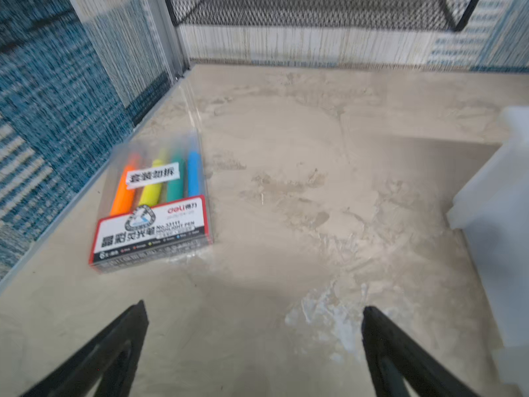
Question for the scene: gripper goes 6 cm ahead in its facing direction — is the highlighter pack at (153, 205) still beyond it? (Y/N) Y
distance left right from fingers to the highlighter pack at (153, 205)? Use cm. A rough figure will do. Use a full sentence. The sideways correction needed to align the end effector with the highlighter pack at (153, 205) is 9 cm to the left.
